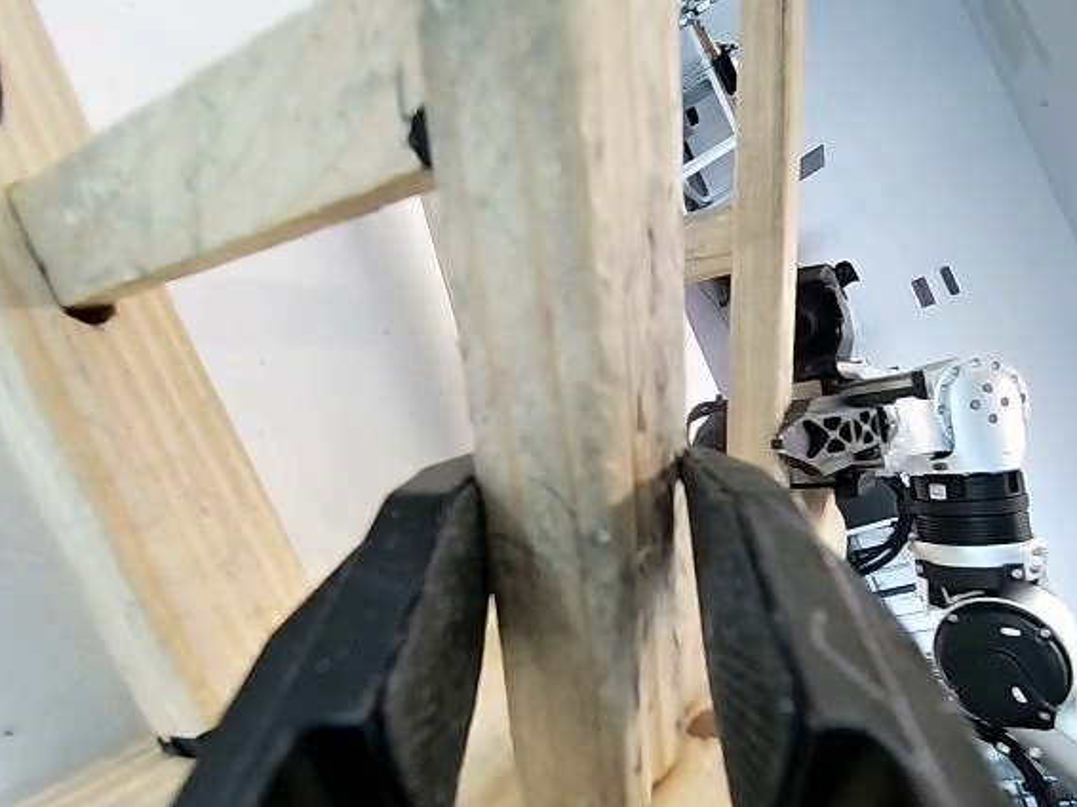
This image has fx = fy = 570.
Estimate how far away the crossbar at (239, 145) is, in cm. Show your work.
True span ≈ 3.0 cm
Edge pixels: (197, 74), (296, 239)
Apparent span = √((296 - 197)² + (239 - 74)²) = 192 px
Depth = focal length × true span / apparent span = 570 × 3.0 / 192 = 8.9 cm
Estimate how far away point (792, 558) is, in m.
0.064
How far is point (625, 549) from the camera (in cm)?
7.8
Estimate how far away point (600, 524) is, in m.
0.076
